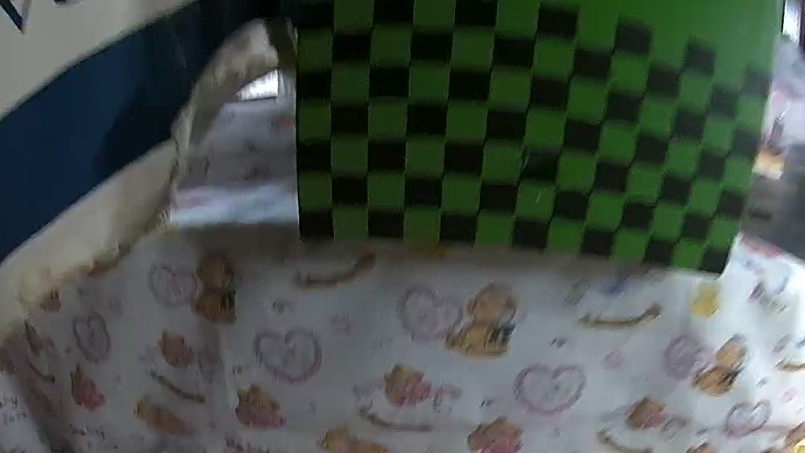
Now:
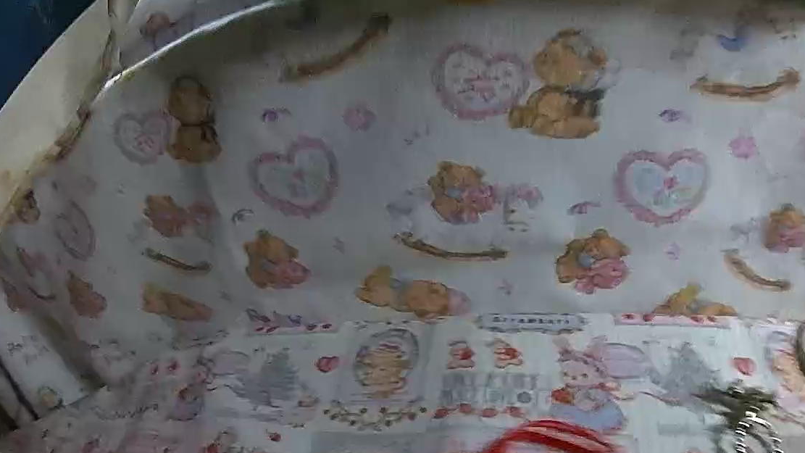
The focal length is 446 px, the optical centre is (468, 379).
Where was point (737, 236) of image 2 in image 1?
[607, 420]
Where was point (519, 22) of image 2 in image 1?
[462, 276]
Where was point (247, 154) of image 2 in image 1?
[254, 327]
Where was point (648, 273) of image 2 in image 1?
[536, 446]
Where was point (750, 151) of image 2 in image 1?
[619, 362]
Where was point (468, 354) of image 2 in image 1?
out of view
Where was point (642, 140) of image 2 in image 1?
[537, 359]
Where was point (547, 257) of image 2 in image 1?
[462, 433]
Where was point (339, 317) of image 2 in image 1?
out of view
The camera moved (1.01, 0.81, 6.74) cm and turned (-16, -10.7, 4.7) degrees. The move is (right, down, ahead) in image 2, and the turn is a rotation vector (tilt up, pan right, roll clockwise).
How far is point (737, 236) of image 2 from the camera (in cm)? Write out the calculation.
In image 1: (607, 420)
Lens distortion: too large to triangulate
Depth ≈ 14.6 cm
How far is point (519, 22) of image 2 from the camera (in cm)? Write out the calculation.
In image 1: (462, 276)
Lens distortion: too large to triangulate
Depth ≈ 9.6 cm
